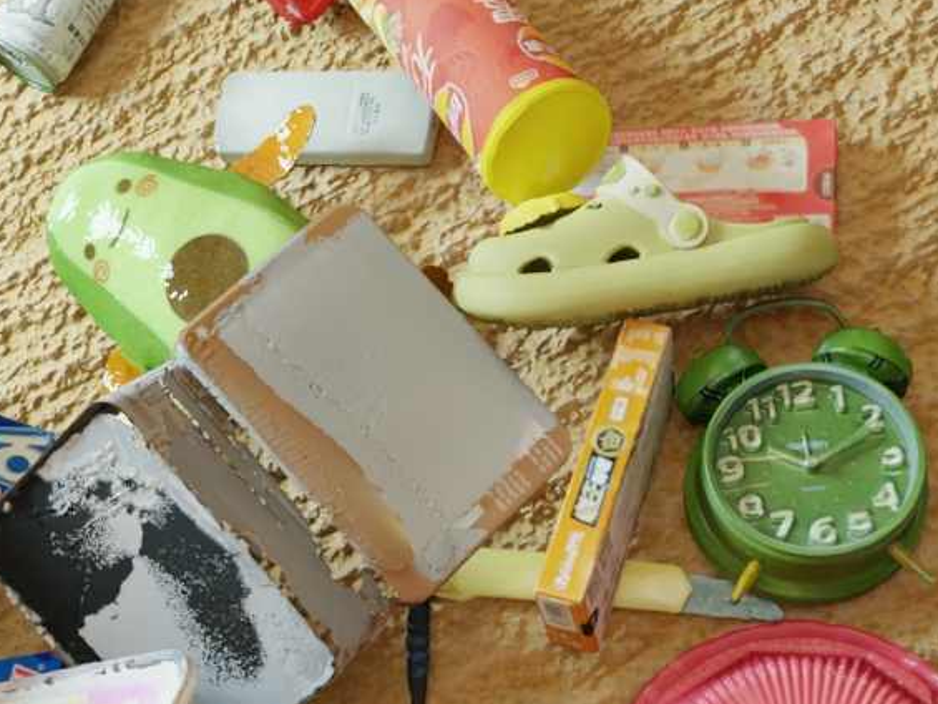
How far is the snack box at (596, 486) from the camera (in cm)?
75.7
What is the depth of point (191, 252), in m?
0.814
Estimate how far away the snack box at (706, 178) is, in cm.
82.4
